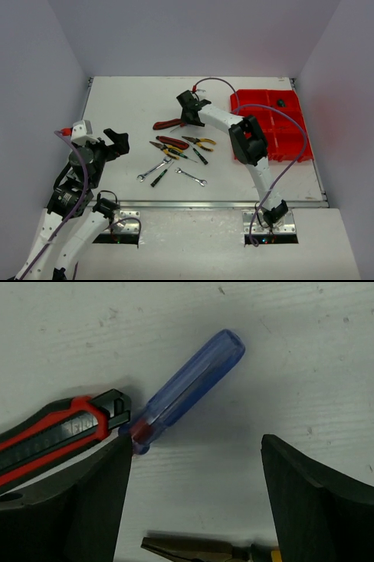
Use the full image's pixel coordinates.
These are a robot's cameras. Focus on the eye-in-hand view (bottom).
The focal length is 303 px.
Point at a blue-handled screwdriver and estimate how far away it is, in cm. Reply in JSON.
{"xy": [189, 390], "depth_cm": 15.6}
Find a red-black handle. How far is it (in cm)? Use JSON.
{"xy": [27, 445], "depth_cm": 17.1}
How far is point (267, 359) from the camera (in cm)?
16.2
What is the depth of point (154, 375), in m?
0.169
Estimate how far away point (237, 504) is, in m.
0.181
